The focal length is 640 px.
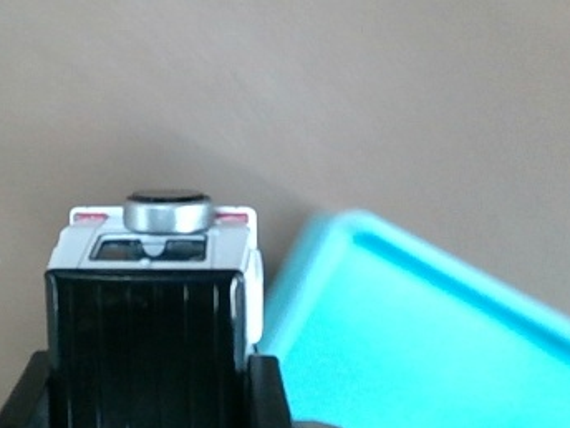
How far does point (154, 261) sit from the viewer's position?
0.478 ft

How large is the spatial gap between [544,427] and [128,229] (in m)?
0.333

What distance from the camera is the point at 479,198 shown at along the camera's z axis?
0.388m

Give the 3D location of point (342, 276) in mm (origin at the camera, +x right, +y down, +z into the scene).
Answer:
(32, 35, 383)

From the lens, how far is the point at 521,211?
39.1cm

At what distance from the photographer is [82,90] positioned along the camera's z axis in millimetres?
352

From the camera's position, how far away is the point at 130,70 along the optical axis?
0.355 meters

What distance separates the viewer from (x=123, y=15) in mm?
351

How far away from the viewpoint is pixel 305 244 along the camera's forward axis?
1.235 feet

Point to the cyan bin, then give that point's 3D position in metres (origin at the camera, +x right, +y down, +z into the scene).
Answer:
(461,380), at (0.101, 0.096, 0.398)

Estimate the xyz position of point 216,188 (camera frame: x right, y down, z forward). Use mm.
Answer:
(-40, -15, 368)

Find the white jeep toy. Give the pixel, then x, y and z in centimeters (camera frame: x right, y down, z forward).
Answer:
(151, 380), at (-3.0, 3.7, 14.4)

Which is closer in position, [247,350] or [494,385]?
[247,350]

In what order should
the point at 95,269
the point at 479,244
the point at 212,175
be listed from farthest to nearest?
the point at 479,244 → the point at 212,175 → the point at 95,269

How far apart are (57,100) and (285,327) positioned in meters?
0.182

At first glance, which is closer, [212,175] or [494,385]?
[212,175]

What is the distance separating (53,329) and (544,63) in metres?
0.334

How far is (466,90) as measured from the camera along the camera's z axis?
14.94 inches

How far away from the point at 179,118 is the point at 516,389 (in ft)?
0.824
